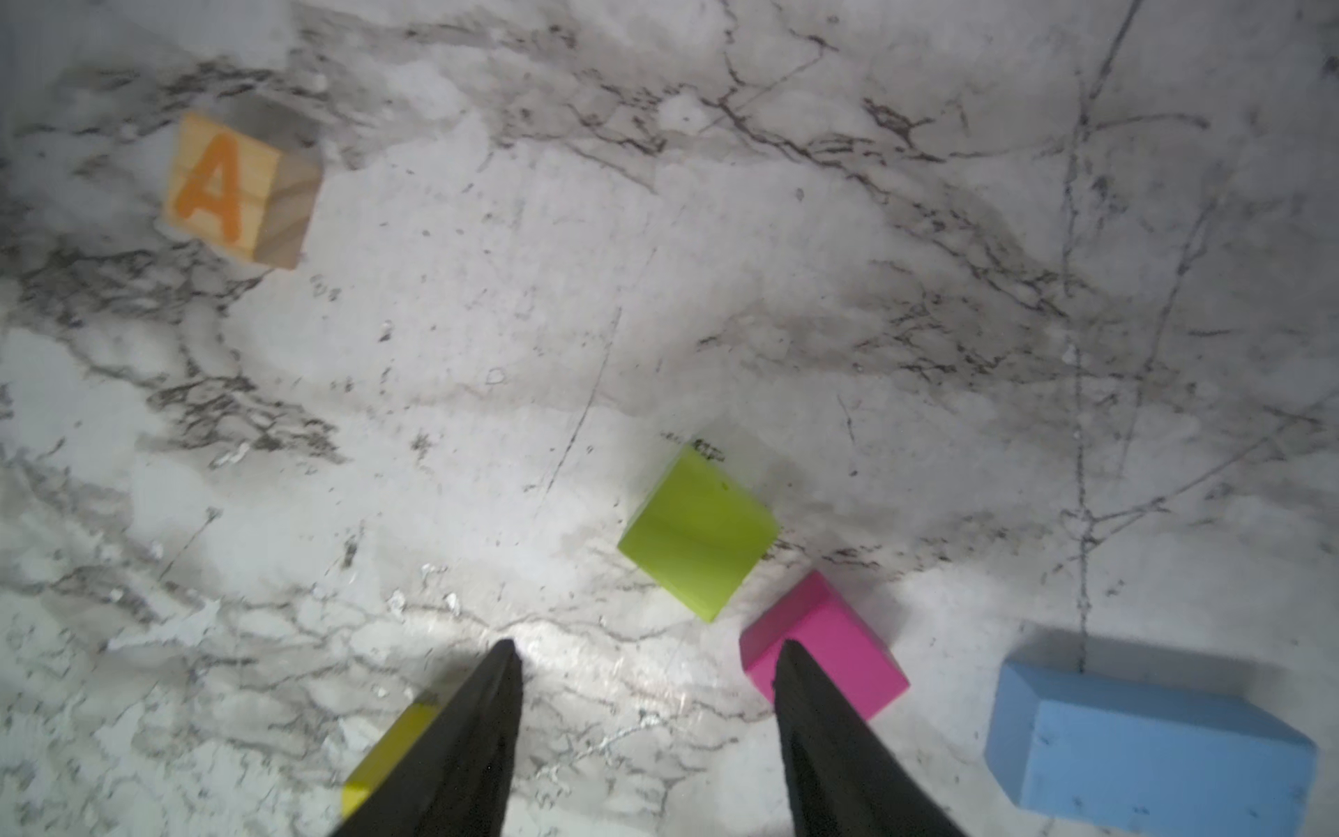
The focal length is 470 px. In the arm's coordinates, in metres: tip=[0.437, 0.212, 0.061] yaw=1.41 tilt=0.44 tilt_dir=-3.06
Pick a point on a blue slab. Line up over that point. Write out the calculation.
Blue slab: at (1137, 757)
Going straight down, the gripper lands at: (662, 580)
Error right in the image ~ 0.114 m
Error up in the image ~ -0.029 m
Image right, in the arm's axes = (cos(yaw), sin(yaw)) = (cos(1.41), sin(1.41)) = (0.160, 0.987)
Image up, in the arm's axes = (-sin(yaw), cos(yaw)) = (-0.987, 0.160)
Move = error right * image right + error up * image up = 0.114 * (0.160, 0.987) + (-0.029) * (-0.987, 0.160) = (0.047, 0.108) m
Target = tip + move = (0.437, 0.212) + (0.047, 0.108) = (0.484, 0.320) m
Length of the move = sqrt(0.047**2 + 0.108**2) = 0.118 m
Lined up to begin with (within 0.02 m)? 0.118 >= 0.02, so no
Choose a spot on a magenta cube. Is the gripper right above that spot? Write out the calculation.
Magenta cube: at (811, 617)
Going straight down, the gripper lands at: (662, 580)
Error right in the image ~ 0.039 m
Error up in the image ~ -0.001 m
Image right, in the arm's axes = (cos(yaw), sin(yaw)) = (cos(1.41), sin(1.41)) = (0.160, 0.987)
Image up, in the arm's axes = (-sin(yaw), cos(yaw)) = (-0.987, 0.160)
Move = error right * image right + error up * image up = 0.039 * (0.160, 0.987) + (-0.001) * (-0.987, 0.160) = (0.007, 0.038) m
Target = tip + move = (0.437, 0.212) + (0.007, 0.038) = (0.444, 0.250) m
Length of the move = sqrt(0.007**2 + 0.038**2) = 0.039 m
Lined up (within 0.02 m)? 0.039 >= 0.02, so no
